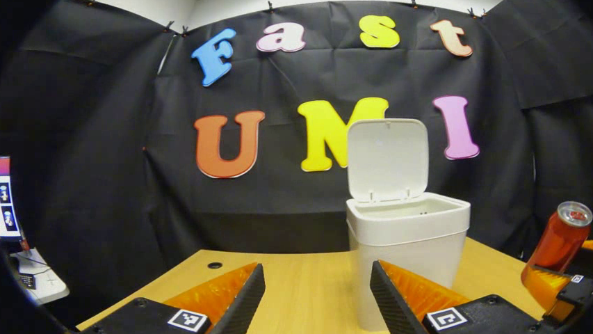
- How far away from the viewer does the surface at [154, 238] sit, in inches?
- ~30 inches.
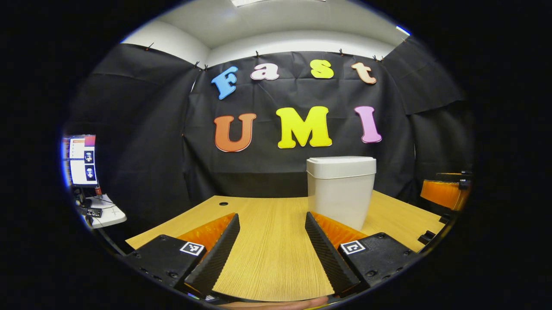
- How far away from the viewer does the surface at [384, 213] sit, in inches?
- ~16 inches.
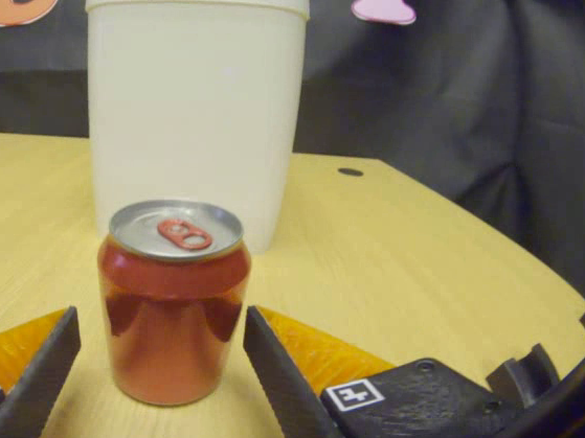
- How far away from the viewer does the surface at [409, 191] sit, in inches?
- ~24 inches.
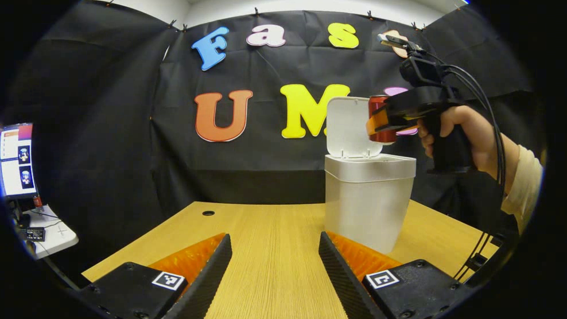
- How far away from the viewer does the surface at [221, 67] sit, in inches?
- ~32 inches.
